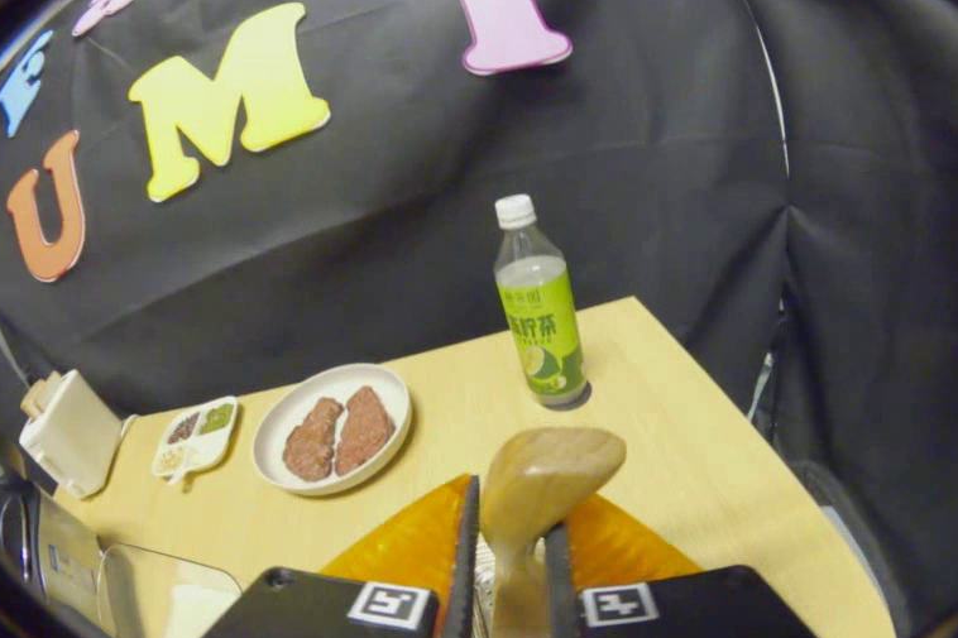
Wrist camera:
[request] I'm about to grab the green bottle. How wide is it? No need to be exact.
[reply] I'd estimate 0.06 m.
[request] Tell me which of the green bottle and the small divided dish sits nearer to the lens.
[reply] It looks like the green bottle is nearer.
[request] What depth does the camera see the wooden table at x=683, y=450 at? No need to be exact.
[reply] Approximately 0.30 m.
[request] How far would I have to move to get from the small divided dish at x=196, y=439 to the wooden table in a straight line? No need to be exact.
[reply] Roughly 0.61 m.
